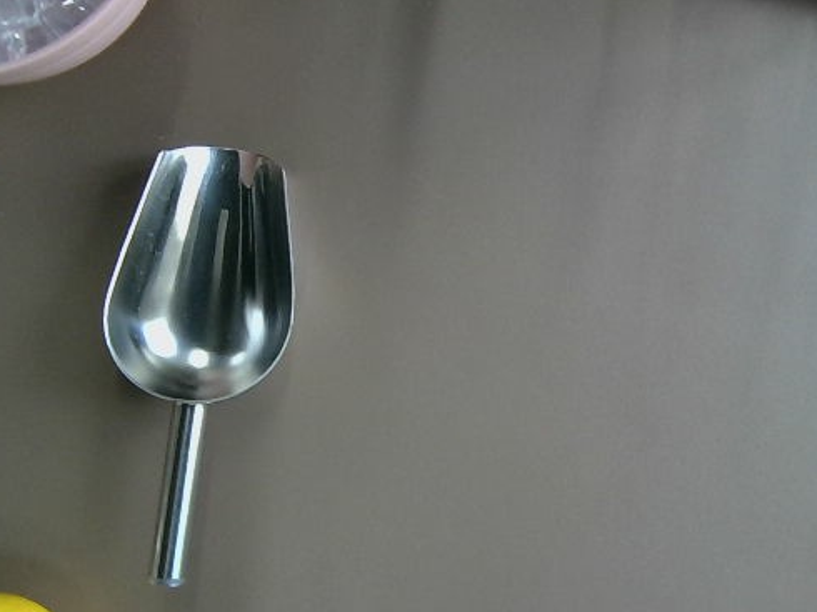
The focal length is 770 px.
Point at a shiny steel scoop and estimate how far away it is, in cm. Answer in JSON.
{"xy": [202, 277], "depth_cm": 42.4}
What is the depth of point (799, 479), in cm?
47.3
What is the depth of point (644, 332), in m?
0.46
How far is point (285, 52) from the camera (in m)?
0.44
